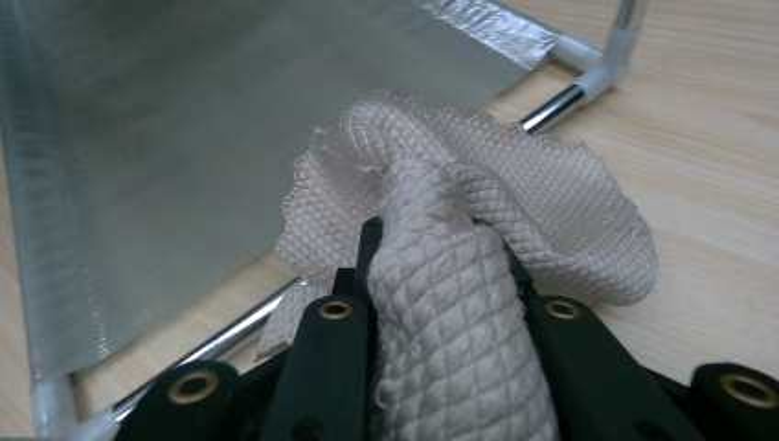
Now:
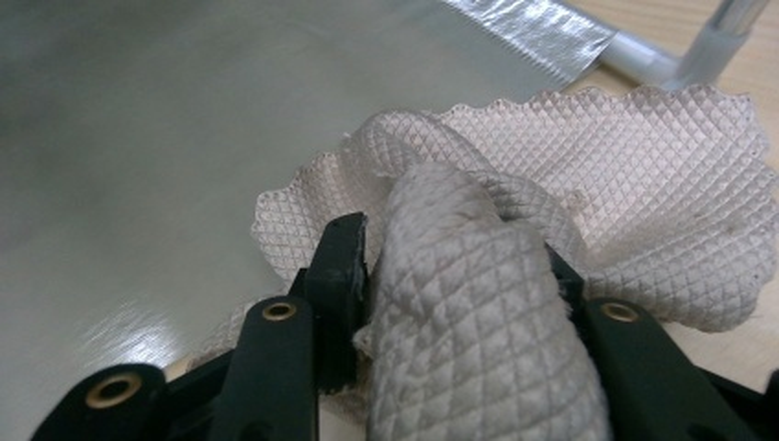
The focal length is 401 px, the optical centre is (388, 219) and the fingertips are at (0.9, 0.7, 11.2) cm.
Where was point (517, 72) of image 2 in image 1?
[492, 66]
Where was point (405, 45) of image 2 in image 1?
[409, 51]
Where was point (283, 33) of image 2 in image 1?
[316, 46]
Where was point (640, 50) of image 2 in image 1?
[578, 46]
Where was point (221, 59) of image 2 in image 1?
[269, 66]
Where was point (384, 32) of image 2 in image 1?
[393, 42]
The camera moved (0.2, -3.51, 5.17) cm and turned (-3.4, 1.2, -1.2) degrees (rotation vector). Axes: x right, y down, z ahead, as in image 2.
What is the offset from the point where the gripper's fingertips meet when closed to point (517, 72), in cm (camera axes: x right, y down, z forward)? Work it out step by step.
Match in image 1: (492, 66)
Lens distortion: small
Corrected for the turn = (492, 66) rotated by (3.4, -1.2, 1.2) degrees = (489, 41)
Parallax in y = 41 - 72 = -31 px
Pixels from centre = 41 - 219 = -178 px
Depth = (focal length * move down - pixels from centre * move ahead) / parallax = (401 * (-3.51) - (-178) * 5.17) / (-31) = (-1407.51 - (-920.26)) / (-31) = -487.25 / (-31) = 15.7 cm
Right of the camera = (x - centre x) * depth / focal length = (517 - 388) * 15.7 / 401 = 5.1 cm
Down from the camera = (y - centre y) * depth / focal length = (72 - 219) * 15.7 / 401 = -5.8 cm
Offset = (right, down, depth) - fingertips = (5.1, -5.8, 15.7) - (0.9, 0.7, 11.2) = (4.2, -6.5, 4.5) cm
If I closed now, would that point be between the fingertips? no
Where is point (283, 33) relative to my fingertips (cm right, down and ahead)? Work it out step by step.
Match in image 1: (316, 46)
Lens distortion: small
Corrected for the turn = (316, 46) rotated by (3.4, -1.2, 1.2) degrees = (309, 15)
Parallax in x = 309 - 283 = 26 px
Pixels from centre = 309 - 388 = -79 px
Depth = (focal length * move right - pixels from centre * move ahead) / parallax = (401 * 0.2 - (-79) * 5.17) / 26 = (80.2 - (-408.43)) / 26 = 488.63 / 26 = 18.8 cm
Right of the camera = (x - centre x) * depth / focal length = (283 - 388) * 18.8 / 401 = -4.9 cm
Down from the camera = (y - centre y) * depth / focal length = (33 - 219) * 18.8 / 401 = -8.7 cm
Offset = (right, down, depth) - fingertips = (-4.9, -8.7, 18.8) - (0.9, 0.7, 11.2) = (-5.8, -9.4, 7.6) cm
If I closed now, would that point be between the fingertips? no
